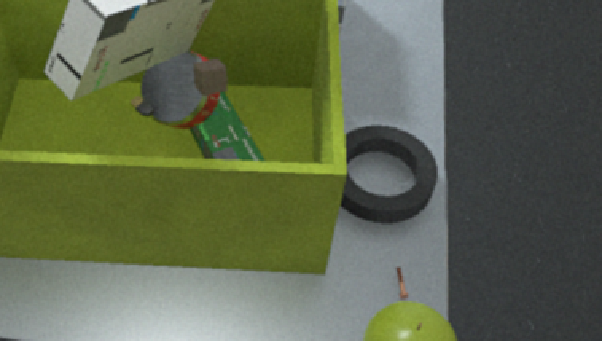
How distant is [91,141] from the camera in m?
0.83

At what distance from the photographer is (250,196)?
25.47 inches

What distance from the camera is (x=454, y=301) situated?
159.8 centimetres

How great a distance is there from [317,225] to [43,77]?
416 mm

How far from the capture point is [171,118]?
0.78 meters

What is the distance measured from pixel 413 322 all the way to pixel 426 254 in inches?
5.47

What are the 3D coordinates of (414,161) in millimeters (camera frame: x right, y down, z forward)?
(120, -10, 830)

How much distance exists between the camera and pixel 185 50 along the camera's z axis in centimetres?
77.8

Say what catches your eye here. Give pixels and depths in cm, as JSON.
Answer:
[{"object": "block", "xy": [211, 77], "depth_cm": 74.5}, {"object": "box", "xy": [131, 23], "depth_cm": 63.4}]

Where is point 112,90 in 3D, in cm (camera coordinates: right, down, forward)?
(-22.8, -9.8, 88.0)

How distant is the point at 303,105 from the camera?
88.6 centimetres

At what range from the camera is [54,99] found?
864 mm

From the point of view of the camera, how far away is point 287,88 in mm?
901
